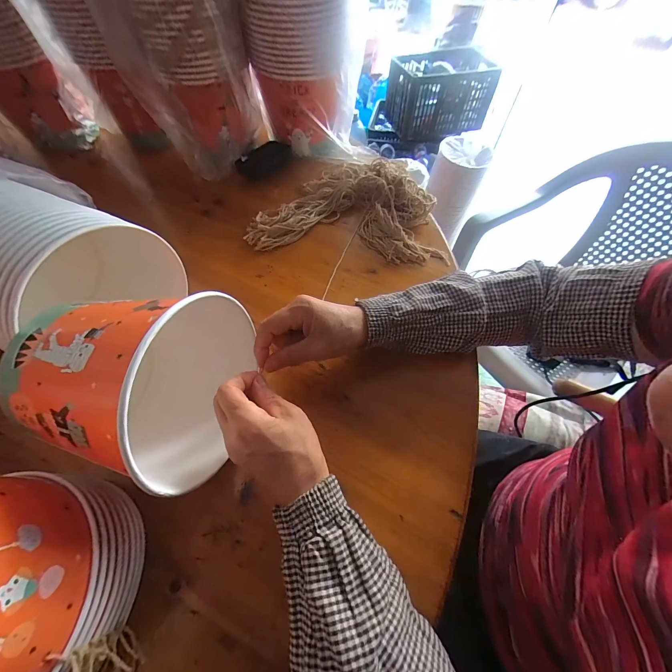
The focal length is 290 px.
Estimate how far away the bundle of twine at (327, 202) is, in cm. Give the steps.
Endpoints: (244, 240), (448, 260)
Real size ≈ 33.8 cm
Size in the image = √((448 - 244)² + (260 - 240)²) = 205 px
Depth = focal length × real size / size in the image = 290 × 33.8 / 205 = 47.8 cm
